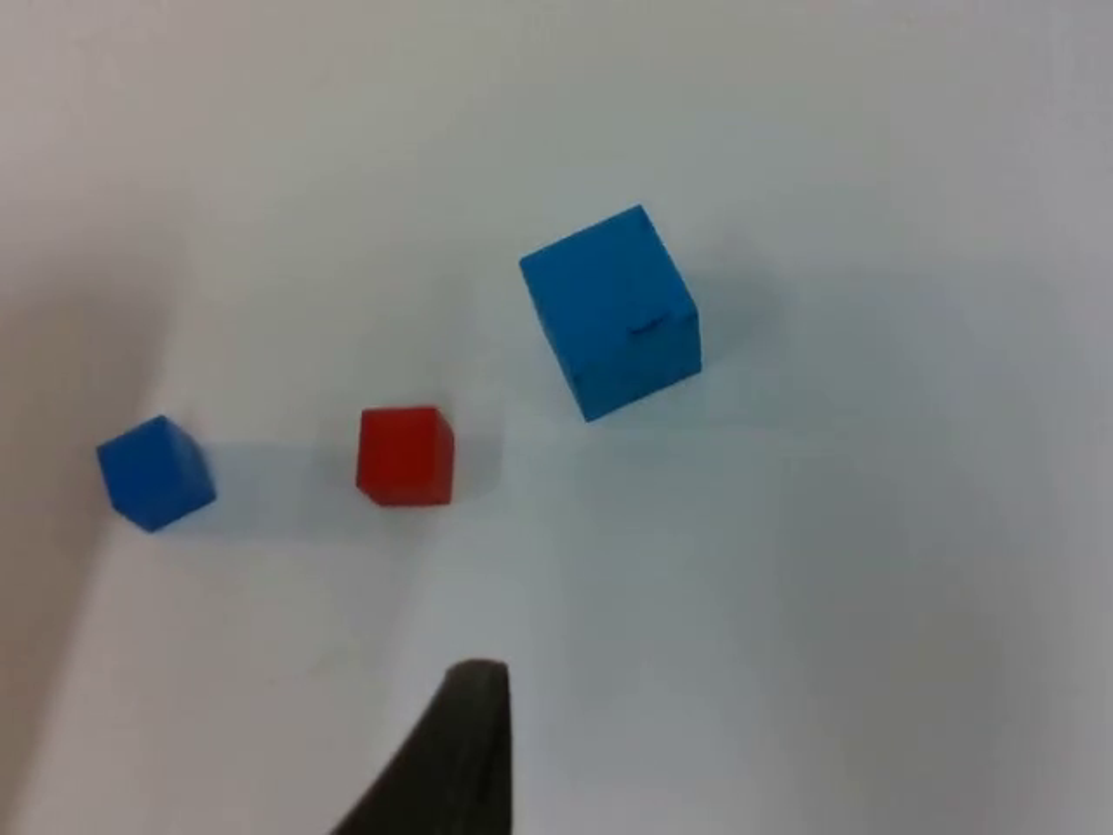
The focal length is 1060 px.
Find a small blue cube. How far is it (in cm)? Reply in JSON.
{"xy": [159, 475], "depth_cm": 39.8}
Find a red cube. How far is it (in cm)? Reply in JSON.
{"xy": [404, 456], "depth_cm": 38.5}
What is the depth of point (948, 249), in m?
0.415
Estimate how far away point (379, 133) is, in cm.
48.3
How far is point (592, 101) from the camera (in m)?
0.471
